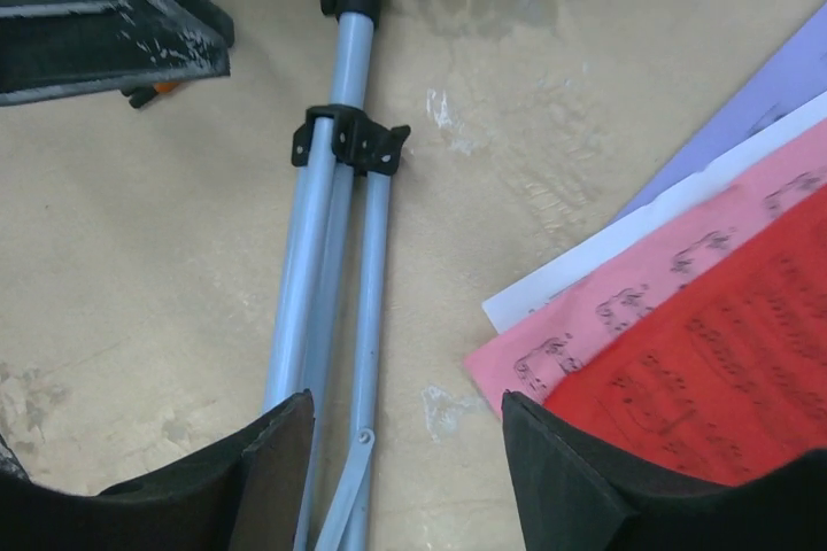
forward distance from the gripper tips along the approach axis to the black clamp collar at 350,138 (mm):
150
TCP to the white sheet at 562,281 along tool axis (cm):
11.6
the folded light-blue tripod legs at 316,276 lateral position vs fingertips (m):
left by 0.045
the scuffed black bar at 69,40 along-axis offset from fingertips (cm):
8.1
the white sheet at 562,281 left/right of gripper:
right
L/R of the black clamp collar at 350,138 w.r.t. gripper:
left
